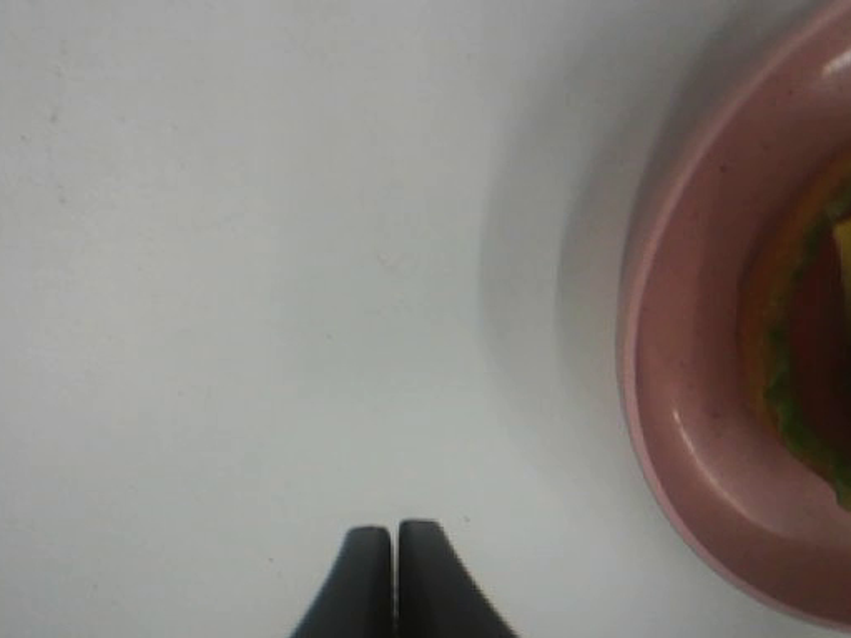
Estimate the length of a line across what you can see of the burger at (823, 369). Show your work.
Actual span ≈ 8.9 cm
Endpoints: (823, 168), (823, 479)
Span in the image = 479 - 168 = 311 px
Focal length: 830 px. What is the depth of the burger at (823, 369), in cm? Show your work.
Depth = focal length · actual span / span in the image = 830 · 8.9 / 311 = 23.8 cm
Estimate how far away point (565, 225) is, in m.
0.24
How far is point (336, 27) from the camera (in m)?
0.22
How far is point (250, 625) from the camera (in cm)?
26.9
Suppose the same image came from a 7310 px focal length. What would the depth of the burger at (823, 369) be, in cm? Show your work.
Depth = focal length · actual span / span in the image = 7310 · 8.9 / 311 = 209.2 cm
